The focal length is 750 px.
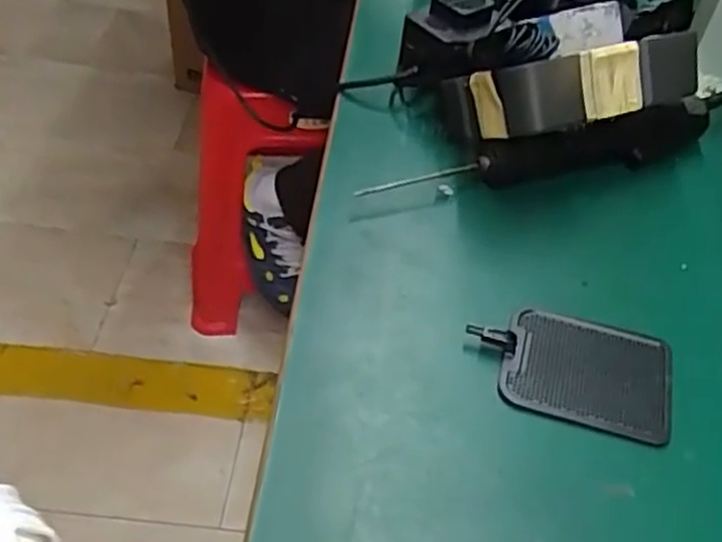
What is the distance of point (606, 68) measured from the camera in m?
0.511

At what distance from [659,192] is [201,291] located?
3.363 ft

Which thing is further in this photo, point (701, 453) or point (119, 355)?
point (119, 355)

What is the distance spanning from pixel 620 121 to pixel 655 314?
14.7cm

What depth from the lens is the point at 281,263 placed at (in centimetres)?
122.5

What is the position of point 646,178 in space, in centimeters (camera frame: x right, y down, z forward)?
(22.0, -7.1, 57.6)

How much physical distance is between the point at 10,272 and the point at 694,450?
1.453 meters

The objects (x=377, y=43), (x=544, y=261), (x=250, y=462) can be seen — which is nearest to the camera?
(x=544, y=261)

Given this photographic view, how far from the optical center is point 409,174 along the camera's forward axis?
21.17 inches

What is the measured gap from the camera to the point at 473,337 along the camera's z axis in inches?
17.61

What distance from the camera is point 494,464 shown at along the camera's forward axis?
0.391 meters

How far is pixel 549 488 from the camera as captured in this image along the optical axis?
382 millimetres

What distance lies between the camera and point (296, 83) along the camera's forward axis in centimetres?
111.9

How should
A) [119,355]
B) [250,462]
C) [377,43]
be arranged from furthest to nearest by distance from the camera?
[119,355] > [250,462] > [377,43]

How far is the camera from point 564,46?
0.523 metres

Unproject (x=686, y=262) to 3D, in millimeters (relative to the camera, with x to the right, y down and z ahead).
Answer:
(225, -5, 512)

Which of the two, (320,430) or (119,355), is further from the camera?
(119,355)

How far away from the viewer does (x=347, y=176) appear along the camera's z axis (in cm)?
54.8

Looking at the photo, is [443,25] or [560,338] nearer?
[560,338]

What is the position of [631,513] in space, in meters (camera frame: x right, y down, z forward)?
(0.139, 0.125, 0.375)

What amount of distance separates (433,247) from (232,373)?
3.003 feet

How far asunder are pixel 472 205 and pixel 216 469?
32.30 inches

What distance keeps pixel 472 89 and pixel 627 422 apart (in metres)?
0.262
